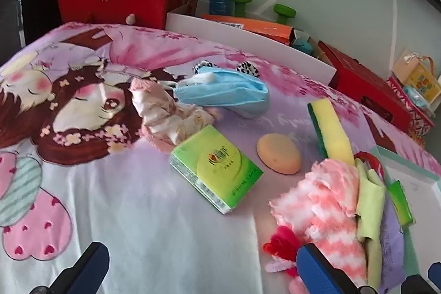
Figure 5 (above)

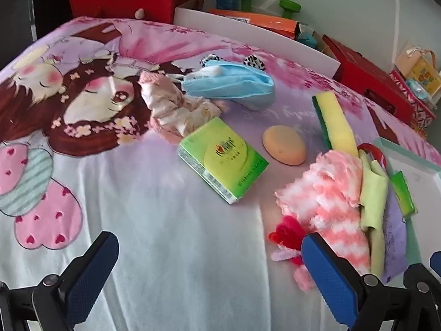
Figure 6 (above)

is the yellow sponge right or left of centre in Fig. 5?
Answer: right
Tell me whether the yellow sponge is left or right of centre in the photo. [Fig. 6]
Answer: right
